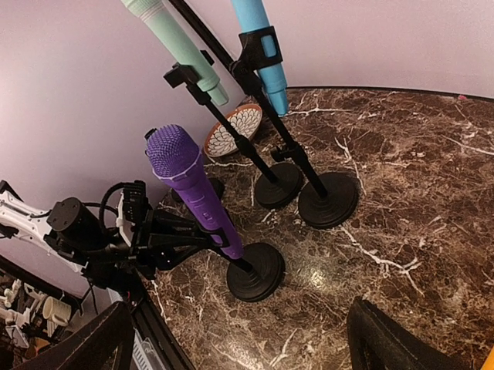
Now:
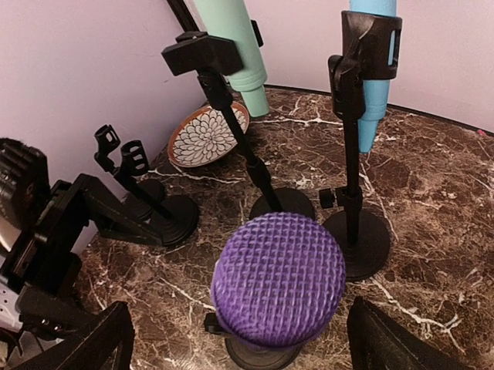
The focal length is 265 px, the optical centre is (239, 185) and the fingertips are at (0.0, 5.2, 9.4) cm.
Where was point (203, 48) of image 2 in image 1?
[179, 71]
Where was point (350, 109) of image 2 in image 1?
[249, 87]
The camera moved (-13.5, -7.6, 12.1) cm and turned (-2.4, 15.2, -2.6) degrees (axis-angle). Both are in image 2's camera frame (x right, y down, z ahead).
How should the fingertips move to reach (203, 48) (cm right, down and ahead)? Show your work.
Same point in image 1: (179, 71)
Lens distortion: noticeable, but triangulation still works here
With the camera's turn undone = (179, 71) rotated by (2.4, -15.2, 2.6) degrees = (103, 40)
Disparity in x = 103 - 203 = -100 px
Pixels from centre = 103 - 239 = -136 px
Depth = (focal length · move right - pixels from centre · move ahead) / disparity = (265 · (-13.5) - (-136) · 12.1) / (-100) = (-3577.5 - (-1645.6)) / (-100) = -1931.9 / (-100) = 19.3 cm
Right of the camera ≈ -2.9 cm
Down from the camera ≈ -11.1 cm
Offset = (right, down, depth) - fingertips = (-2.9, -11.1, 19.3) - (0.0, 5.2, 9.4) = (-2.9, -16.3, 9.9) cm
Is that point where the fingertips would close? no
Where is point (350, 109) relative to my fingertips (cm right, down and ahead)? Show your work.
Same point in image 1: (249, 87)
Lens distortion: noticeable, but triangulation still works here
With the camera's turn undone = (249, 87) rotated by (2.4, -15.2, 2.6) degrees = (182, 71)
Disparity in x = 182 - 350 = -168 px
Pixels from centre = 182 - 239 = -57 px
Depth = (focal length · move right - pixels from centre · move ahead) / disparity = (265 · (-13.5) - (-57) · 12.1) / (-168) = (-3577.5 - (-689.7)) / (-168) = -2887.8 / (-168) = 17.2 cm
Right of the camera ≈ 7.9 cm
Down from the camera ≈ -5.4 cm
Offset = (right, down, depth) - fingertips = (7.9, -5.4, 17.2) - (0.0, 5.2, 9.4) = (7.9, -10.6, 7.8) cm
Is that point where the fingertips would close? no
